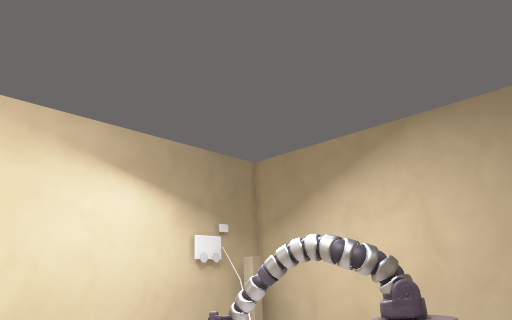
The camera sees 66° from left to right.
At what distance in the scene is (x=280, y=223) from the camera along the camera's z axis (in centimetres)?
407.2

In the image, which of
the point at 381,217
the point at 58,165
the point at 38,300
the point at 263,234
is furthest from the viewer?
the point at 263,234

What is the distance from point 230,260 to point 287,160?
3.875 feet

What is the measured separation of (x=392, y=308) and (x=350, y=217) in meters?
2.220

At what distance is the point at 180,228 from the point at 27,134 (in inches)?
56.19

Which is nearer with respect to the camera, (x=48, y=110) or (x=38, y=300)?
(x=38, y=300)

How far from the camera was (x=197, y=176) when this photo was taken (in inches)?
149.50

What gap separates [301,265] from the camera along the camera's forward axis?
12.495ft

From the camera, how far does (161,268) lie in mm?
3273

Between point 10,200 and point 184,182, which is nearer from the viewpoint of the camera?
point 10,200

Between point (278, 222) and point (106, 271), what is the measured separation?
178.3 centimetres

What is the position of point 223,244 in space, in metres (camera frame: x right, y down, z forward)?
(-0.315, 0.819, 3.848)

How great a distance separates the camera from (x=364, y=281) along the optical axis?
3.359 m

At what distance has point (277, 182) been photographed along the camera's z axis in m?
4.200

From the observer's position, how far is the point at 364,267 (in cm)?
142.7

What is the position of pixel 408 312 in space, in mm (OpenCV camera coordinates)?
(517, 517, 1345)

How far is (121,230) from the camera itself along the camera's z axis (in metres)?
3.084

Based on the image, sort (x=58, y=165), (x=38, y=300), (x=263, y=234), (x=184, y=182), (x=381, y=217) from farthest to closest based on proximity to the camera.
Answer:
(x=263, y=234)
(x=184, y=182)
(x=381, y=217)
(x=58, y=165)
(x=38, y=300)

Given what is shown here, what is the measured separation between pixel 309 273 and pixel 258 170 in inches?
49.74

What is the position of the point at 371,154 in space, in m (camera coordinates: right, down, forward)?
(1.028, -0.049, 3.533)

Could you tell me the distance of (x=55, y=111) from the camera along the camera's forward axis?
2908mm

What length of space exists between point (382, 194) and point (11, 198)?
2.789m

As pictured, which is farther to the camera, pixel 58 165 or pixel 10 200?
pixel 58 165
